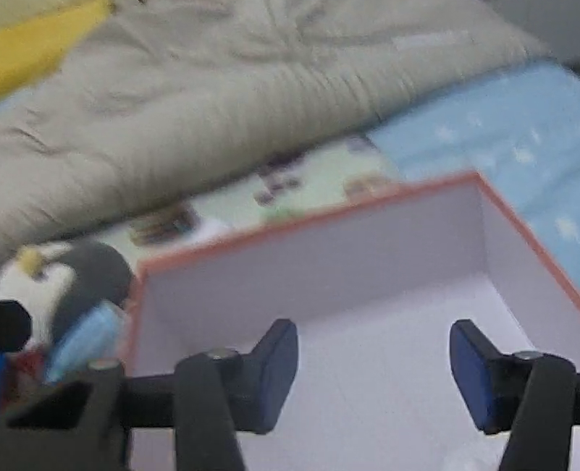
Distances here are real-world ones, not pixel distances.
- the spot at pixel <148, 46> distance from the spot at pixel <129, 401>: 113.1 cm.
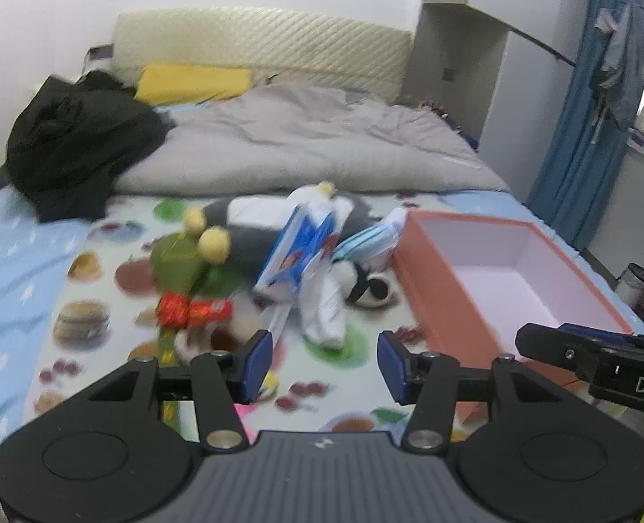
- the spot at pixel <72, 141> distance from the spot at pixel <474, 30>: 231.5 cm.
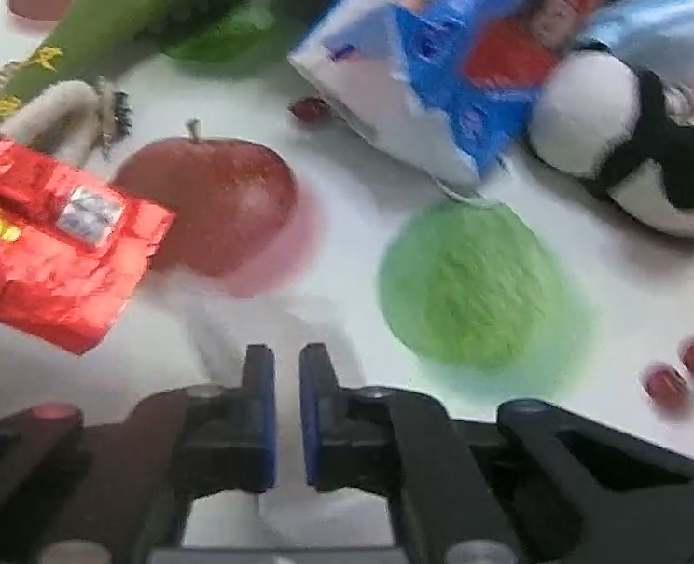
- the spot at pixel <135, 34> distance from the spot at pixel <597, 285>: 28.4 cm.
